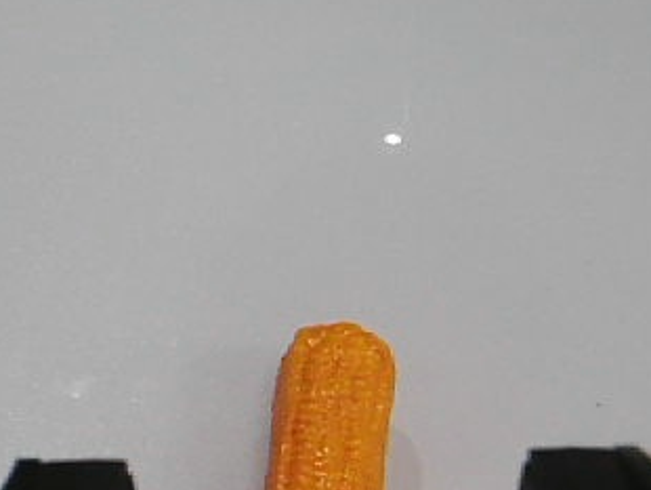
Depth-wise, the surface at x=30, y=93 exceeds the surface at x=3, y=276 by 10.5 centimetres.
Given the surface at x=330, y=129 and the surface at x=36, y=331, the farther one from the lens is the surface at x=330, y=129.
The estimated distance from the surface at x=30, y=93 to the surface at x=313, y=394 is 29.0 centimetres.
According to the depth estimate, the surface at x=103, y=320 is 45.3 centimetres from the camera.
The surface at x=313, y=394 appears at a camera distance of 37.6 centimetres.
